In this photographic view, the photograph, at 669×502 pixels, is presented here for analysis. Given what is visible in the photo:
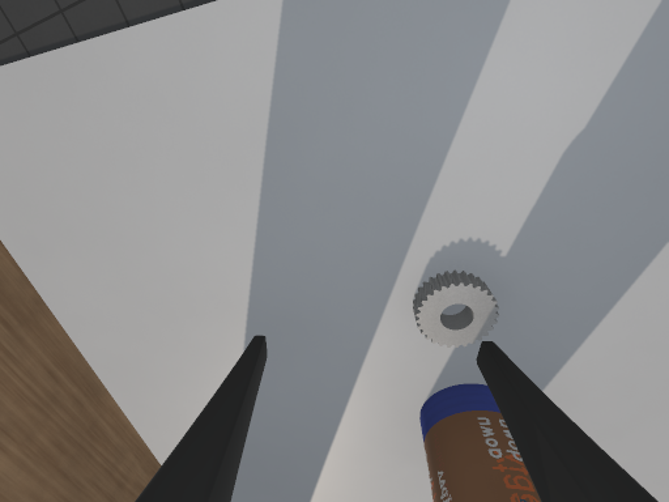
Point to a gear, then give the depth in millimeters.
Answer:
(460, 322), 132 millimeters

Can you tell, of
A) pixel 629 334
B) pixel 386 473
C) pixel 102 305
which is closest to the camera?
pixel 629 334

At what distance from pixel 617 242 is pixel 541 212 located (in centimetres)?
3.2

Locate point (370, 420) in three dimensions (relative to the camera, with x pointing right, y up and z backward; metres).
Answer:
(0.020, -0.095, -0.174)

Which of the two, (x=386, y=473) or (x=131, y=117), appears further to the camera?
(x=386, y=473)

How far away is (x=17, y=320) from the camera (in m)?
0.403

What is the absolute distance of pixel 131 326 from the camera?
159 millimetres

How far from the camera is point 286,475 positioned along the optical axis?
0.674ft

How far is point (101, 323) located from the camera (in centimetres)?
16.1

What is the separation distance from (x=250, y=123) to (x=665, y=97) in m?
0.133

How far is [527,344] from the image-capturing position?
14.2 cm

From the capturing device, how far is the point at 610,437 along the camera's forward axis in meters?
0.163

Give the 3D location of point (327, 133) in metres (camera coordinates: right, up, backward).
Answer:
(-0.003, 0.041, -0.110)

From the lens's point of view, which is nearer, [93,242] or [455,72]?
[455,72]

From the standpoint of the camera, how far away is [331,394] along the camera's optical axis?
0.168 metres

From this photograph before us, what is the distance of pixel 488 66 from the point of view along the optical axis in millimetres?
97

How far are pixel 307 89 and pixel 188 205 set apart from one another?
66 millimetres

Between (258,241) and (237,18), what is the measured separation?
0.251ft
